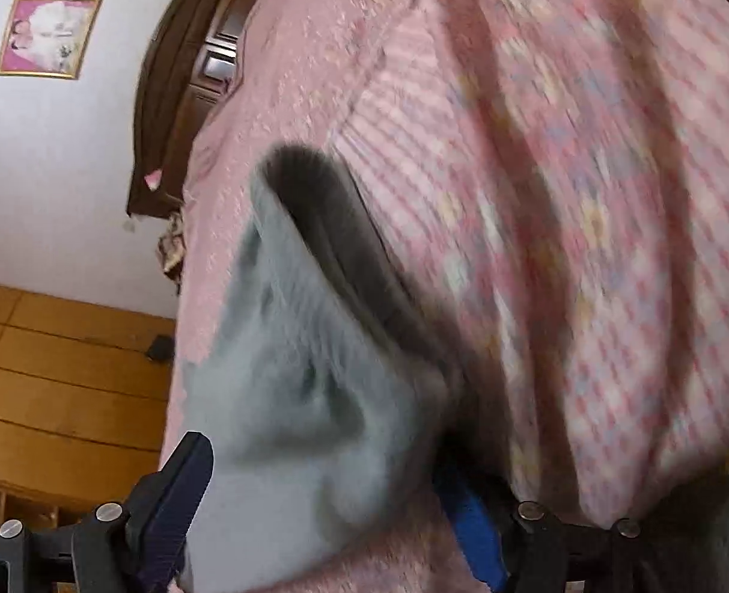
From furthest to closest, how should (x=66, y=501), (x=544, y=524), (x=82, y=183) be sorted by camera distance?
(x=82, y=183)
(x=66, y=501)
(x=544, y=524)

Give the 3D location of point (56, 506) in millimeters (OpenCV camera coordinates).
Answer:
(-2056, 1370, 1513)

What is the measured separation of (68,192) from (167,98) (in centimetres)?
108.9

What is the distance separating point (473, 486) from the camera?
8.0 centimetres

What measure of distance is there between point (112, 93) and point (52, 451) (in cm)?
246.8

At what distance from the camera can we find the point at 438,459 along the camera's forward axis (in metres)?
0.10

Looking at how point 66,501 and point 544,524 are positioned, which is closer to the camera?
point 544,524

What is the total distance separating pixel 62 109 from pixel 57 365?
6.380ft

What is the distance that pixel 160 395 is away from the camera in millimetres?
2368

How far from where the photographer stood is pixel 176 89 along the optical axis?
189.6 cm

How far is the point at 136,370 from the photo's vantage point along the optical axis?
2409mm

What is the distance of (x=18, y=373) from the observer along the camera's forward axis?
181.0 cm

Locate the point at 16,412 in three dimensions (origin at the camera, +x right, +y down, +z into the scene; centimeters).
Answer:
(-242.7, 74.0, 161.7)

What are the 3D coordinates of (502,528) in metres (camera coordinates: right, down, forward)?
(0.031, 0.048, 0.064)

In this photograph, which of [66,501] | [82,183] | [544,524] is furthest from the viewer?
[82,183]

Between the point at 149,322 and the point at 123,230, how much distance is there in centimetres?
84.8

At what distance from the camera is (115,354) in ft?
7.89

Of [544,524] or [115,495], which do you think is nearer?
[544,524]

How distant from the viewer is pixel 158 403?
231.3 cm

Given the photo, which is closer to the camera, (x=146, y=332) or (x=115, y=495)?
(x=115, y=495)

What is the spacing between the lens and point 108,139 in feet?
6.46

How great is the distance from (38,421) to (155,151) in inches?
81.89

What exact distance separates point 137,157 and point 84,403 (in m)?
1.80
